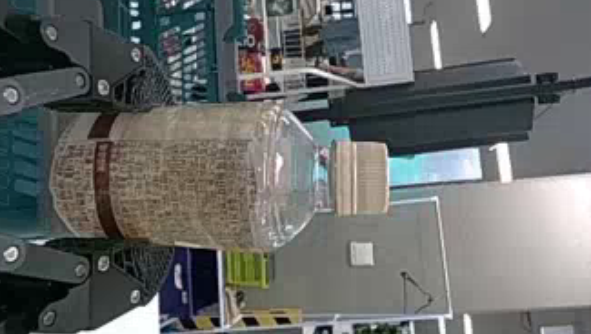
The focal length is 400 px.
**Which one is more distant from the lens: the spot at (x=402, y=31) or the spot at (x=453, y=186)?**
The farther one is the spot at (x=453, y=186).

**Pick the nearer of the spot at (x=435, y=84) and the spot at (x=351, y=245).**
Going with the spot at (x=435, y=84).

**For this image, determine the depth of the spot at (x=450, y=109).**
About 4.9 ft from the camera.

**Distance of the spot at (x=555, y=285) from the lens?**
The spot at (x=555, y=285) sits about 6.6 ft away.

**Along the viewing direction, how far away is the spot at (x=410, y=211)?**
The spot at (x=410, y=211) sits about 7.2 ft away.

